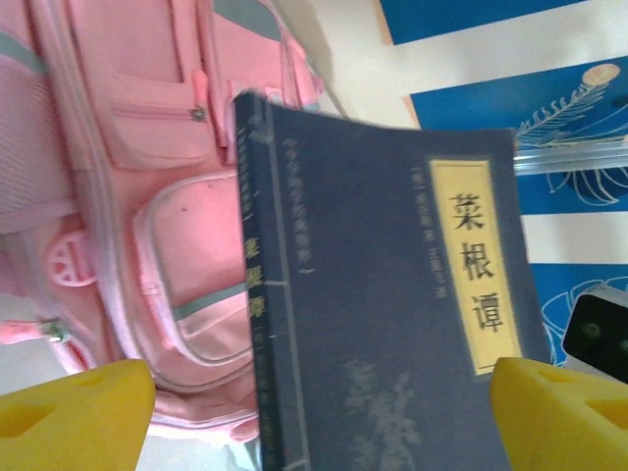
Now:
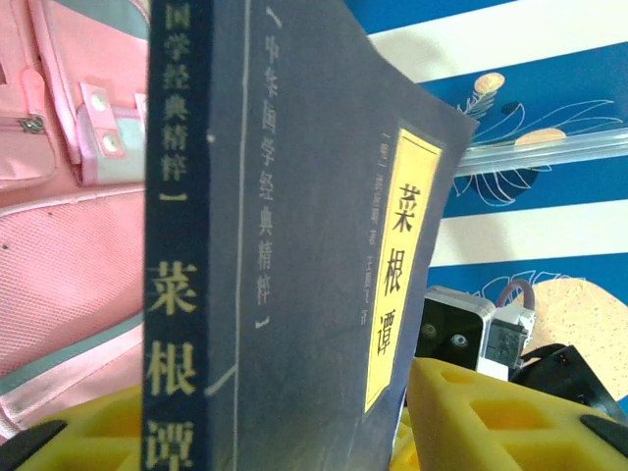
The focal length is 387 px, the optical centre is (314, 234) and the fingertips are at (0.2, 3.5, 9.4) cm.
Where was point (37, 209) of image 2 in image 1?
[202, 182]
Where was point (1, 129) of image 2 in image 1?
[181, 118]
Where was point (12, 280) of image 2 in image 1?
[187, 235]
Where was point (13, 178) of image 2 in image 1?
[187, 156]
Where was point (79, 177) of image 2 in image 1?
[224, 157]
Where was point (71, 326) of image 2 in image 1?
[220, 276]
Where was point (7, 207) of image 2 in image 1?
[186, 179]
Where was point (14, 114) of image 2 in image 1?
[188, 106]
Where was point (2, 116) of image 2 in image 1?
[181, 108]
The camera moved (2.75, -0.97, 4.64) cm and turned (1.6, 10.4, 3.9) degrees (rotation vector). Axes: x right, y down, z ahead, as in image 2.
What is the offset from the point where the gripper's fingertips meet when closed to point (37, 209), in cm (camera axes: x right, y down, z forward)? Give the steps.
Same point in image 1: (202, 182)
Lens distortion: small
Without the rotation = (202, 182) rotated by (-1.6, -10.4, -3.9) degrees = (118, 200)
Parallax in x = 118 - 37 = 81 px
Pixels from centre = 118 - 314 = -196 px
Depth = (focal length · move right - pixels from centre · move ahead) / parallax = (387 · 2.75 - (-196) · 4.64) / 81 = (1064.25 - (-909.44)) / 81 = 1973.69 / 81 = 24.4 cm
Right of the camera ≈ -17.7 cm
Down from the camera ≈ -1.6 cm
From the fingertips = (right, down, depth) - fingertips = (-17.7, -1.6, 24.4) - (0.2, 3.5, 9.4) = (-17.9, -5.1, 15.0) cm
Would closing now pinch that exact spot? no
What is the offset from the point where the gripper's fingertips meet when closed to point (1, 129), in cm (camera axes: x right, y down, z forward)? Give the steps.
Same point in image 1: (181, 118)
Lens distortion: small
Without the rotation = (181, 118) rotated by (-1.6, -10.4, -3.9) degrees = (90, 133)
Parallax in x = 90 - 1 = 89 px
Pixels from centre = 90 - 314 = -224 px
Depth = (focal length · move right - pixels from centre · move ahead) / parallax = (387 · 2.75 - (-224) · 4.64) / 89 = (1064.25 - (-1039.36)) / 89 = 2103.61 / 89 = 23.6 cm
Right of the camera ≈ -19.3 cm
Down from the camera ≈ -6.5 cm
From the fingertips = (right, down, depth) - fingertips = (-19.3, -6.5, 23.6) - (0.2, 3.5, 9.4) = (-19.5, -10.0, 14.2) cm
Would closing now pinch that exact spot? no
